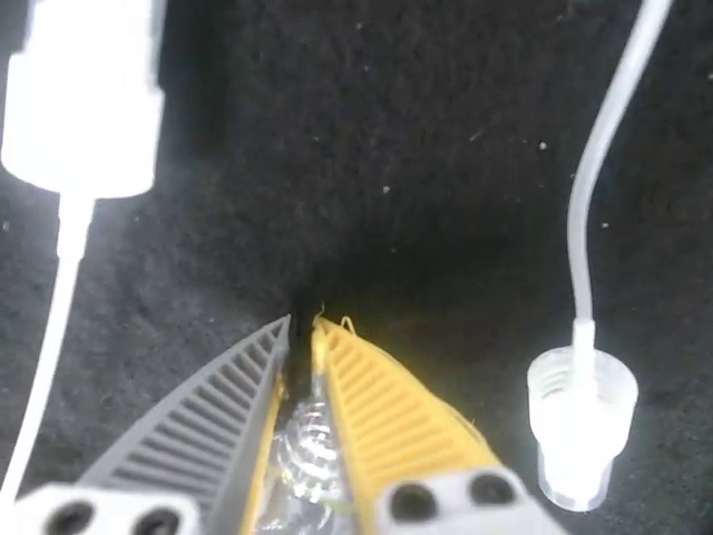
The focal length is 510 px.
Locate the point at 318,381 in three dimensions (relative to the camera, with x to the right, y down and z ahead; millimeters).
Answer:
(-6, 27, 114)

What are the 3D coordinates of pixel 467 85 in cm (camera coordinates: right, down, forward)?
(2.5, -3.6, 10.3)

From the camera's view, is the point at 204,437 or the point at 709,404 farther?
the point at 709,404

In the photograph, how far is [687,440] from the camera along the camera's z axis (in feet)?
0.478

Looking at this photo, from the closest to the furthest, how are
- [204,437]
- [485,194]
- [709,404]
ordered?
[204,437] < [485,194] < [709,404]

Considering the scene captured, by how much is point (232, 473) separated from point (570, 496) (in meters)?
0.103

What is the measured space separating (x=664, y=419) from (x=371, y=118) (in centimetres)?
11.8

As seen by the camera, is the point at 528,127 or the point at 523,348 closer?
the point at 528,127

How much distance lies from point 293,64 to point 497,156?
0.047 m

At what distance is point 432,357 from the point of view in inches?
5.24

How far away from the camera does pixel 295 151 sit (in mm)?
109

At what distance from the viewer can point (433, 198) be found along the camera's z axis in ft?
0.375

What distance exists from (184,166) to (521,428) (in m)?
0.114

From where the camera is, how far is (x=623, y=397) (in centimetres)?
13.1

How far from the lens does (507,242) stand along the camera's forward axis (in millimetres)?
119

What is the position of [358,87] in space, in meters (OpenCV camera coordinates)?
(0.003, -0.036, 0.104)

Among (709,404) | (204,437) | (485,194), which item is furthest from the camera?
(709,404)

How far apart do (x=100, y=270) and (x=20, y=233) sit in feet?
0.064

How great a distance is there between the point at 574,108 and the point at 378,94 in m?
0.041

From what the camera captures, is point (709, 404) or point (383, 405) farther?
point (709, 404)

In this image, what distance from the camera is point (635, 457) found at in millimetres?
148

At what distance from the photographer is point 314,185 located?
113 mm

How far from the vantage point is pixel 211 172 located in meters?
0.112
